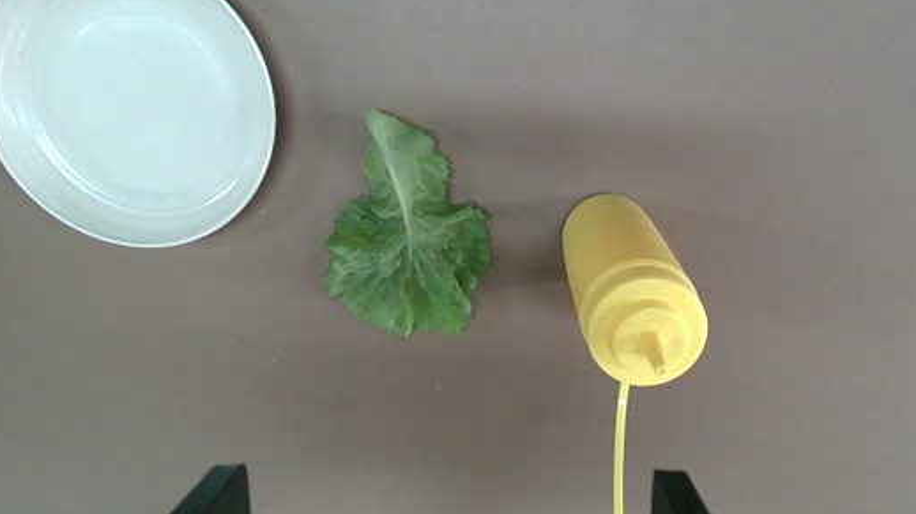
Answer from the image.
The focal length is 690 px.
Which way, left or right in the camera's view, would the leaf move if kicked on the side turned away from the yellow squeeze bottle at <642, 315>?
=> right
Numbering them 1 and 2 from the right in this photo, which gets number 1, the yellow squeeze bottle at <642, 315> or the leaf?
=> the yellow squeeze bottle
